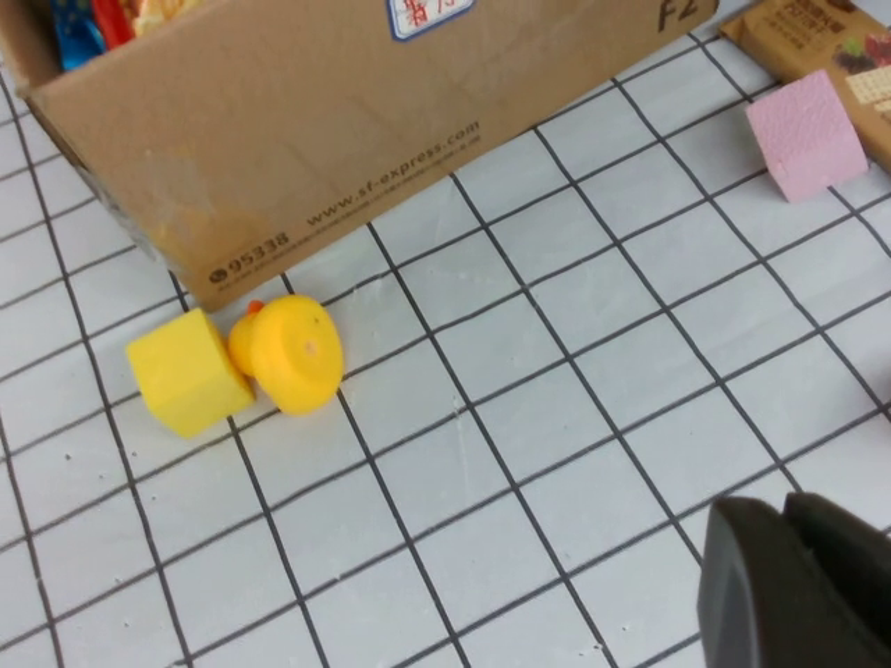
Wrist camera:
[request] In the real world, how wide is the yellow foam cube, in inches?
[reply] 1.5
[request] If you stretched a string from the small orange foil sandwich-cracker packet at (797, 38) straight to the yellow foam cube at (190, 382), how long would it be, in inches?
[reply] 12.9
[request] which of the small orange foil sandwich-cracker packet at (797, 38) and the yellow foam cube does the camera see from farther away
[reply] small orange foil sandwich-cracker packet
